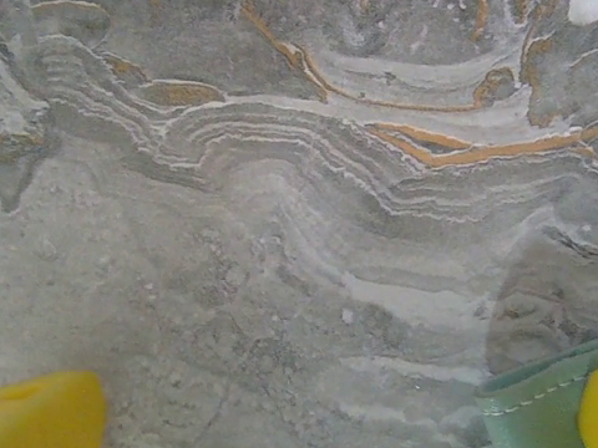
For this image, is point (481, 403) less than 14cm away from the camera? Yes
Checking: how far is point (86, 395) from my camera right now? 9.2cm
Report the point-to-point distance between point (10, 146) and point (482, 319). 10.4cm
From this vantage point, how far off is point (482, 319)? 9.9cm
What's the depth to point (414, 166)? 10.0cm
